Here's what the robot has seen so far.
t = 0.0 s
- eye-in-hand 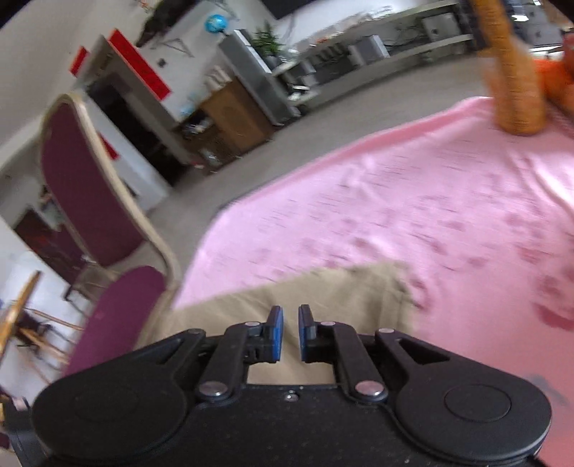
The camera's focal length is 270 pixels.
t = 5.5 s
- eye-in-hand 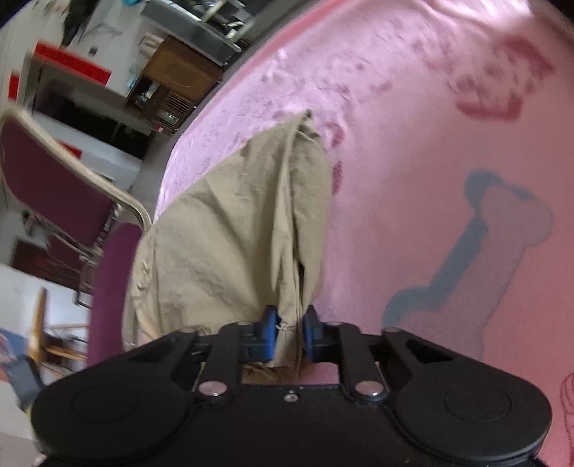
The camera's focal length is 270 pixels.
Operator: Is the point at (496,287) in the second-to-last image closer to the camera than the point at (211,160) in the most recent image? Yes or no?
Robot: Yes
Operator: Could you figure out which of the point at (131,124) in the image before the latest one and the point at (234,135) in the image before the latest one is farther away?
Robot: The point at (131,124) in the image before the latest one
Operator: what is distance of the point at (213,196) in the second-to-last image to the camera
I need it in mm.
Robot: Approximately 2002 mm
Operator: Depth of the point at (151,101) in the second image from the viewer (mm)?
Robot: Approximately 1808 mm
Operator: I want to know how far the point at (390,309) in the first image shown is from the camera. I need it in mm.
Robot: Approximately 189 mm
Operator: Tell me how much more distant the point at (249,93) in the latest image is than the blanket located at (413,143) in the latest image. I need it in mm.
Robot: Approximately 197 mm
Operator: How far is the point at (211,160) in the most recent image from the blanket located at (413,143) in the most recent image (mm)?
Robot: Approximately 281 mm
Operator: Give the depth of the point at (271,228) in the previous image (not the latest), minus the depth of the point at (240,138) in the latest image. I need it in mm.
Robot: 103 mm
